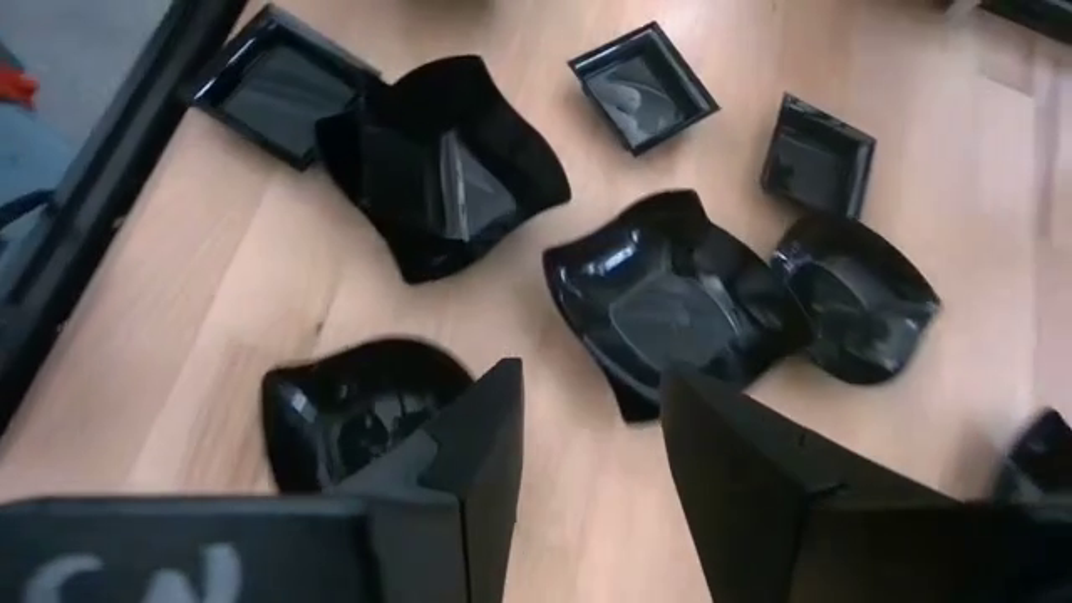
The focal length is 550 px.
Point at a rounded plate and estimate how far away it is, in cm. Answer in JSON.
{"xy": [350, 411], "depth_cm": 22.7}
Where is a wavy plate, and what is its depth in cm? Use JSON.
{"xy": [680, 319], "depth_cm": 24.4}
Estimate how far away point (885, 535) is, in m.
0.046
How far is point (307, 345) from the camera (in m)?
0.241
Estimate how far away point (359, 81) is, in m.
0.260
